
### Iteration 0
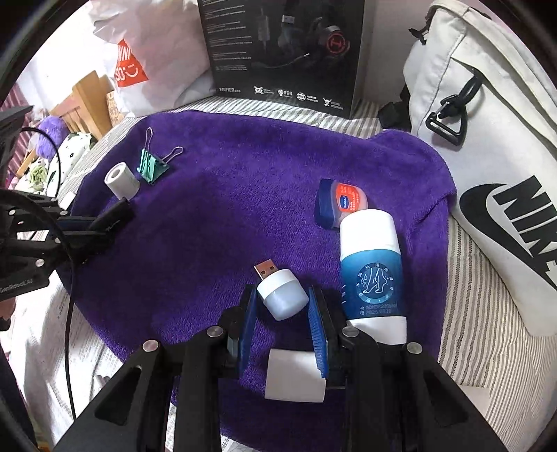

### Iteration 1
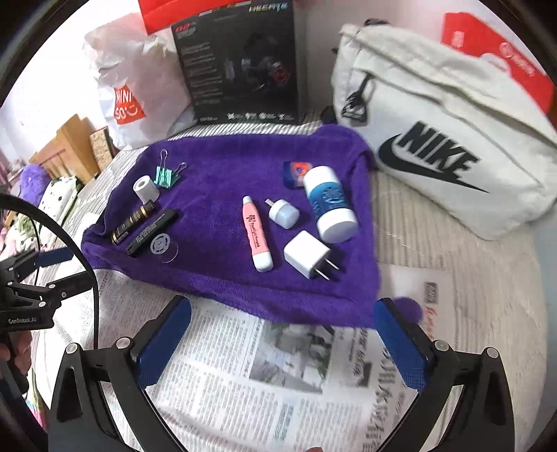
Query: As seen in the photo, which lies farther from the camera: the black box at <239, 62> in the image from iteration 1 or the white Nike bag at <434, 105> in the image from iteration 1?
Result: the black box
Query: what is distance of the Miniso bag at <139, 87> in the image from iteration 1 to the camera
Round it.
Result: 23 centimeters
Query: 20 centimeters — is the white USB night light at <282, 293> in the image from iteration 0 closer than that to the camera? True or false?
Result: true
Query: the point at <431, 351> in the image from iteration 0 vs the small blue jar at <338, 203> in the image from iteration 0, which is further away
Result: the small blue jar at <338, 203> in the image from iteration 0
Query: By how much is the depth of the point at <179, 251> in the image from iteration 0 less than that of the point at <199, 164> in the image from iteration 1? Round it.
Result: 15 centimeters
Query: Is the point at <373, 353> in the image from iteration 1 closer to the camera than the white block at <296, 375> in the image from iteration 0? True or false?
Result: false
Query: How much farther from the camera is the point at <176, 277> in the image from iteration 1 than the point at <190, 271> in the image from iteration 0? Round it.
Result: 2 centimeters
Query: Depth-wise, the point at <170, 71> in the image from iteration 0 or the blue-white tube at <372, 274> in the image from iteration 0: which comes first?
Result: the blue-white tube at <372, 274> in the image from iteration 0
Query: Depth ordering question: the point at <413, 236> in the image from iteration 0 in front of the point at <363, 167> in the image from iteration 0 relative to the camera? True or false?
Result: true
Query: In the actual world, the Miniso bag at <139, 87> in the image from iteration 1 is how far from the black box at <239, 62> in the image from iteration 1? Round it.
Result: 17 centimeters
